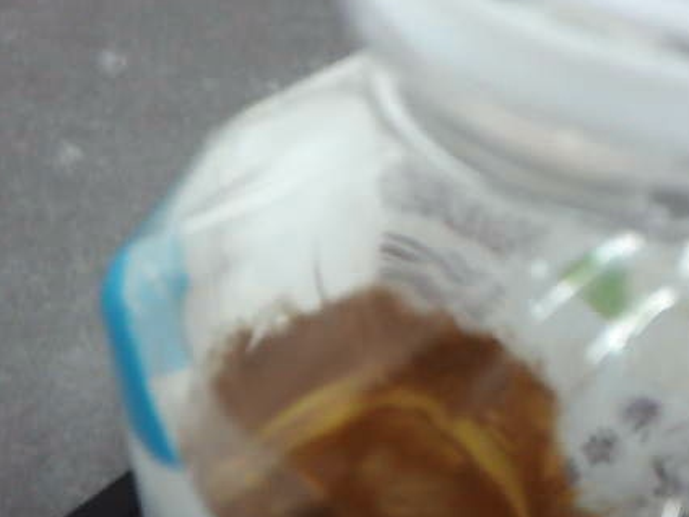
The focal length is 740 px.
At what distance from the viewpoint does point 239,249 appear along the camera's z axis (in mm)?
200

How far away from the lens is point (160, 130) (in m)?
0.345

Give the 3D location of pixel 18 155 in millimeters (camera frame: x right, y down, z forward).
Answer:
(-142, -45, 327)

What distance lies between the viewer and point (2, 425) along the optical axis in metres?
0.243

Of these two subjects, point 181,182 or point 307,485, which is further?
point 181,182

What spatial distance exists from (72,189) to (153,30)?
0.124 metres

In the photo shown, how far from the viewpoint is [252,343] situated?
0.174 m

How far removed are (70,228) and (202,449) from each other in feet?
0.665

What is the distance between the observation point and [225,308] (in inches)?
7.15

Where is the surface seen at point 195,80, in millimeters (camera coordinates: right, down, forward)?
(-74, -89, 372)

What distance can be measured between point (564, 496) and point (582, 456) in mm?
97

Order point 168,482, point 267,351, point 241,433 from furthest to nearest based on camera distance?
point 267,351 > point 241,433 > point 168,482

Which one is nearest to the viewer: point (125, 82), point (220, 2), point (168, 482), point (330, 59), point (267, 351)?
point (168, 482)

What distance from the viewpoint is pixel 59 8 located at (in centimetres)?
40.4

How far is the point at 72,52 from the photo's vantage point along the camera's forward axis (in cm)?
37.9

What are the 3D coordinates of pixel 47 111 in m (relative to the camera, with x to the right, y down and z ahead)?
(-0.137, -0.068, 0.348)

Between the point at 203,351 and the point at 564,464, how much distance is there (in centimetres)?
10.9

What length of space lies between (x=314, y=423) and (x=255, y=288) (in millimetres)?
45

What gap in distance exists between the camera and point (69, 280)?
11.18 inches

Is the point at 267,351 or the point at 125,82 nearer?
the point at 267,351

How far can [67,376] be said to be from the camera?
25.7 cm

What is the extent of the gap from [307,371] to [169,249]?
0.060 metres

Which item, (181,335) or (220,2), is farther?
(220,2)
